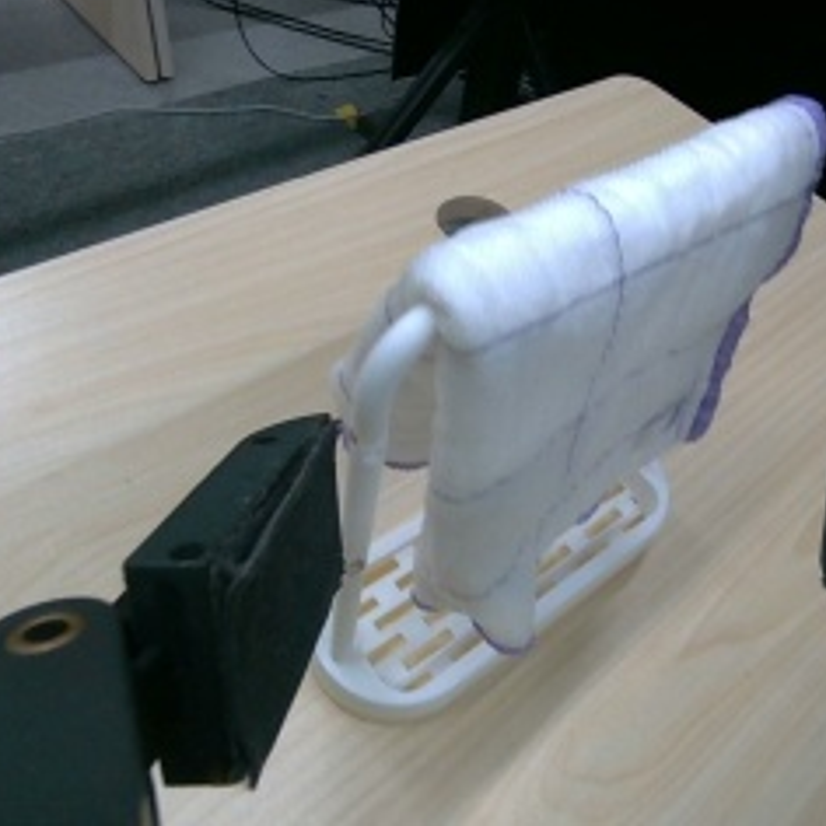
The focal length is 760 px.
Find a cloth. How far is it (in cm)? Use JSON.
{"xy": [589, 292], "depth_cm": 15.3}
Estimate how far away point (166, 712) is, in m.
0.068
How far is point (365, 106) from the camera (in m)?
1.593
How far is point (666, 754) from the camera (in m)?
0.289
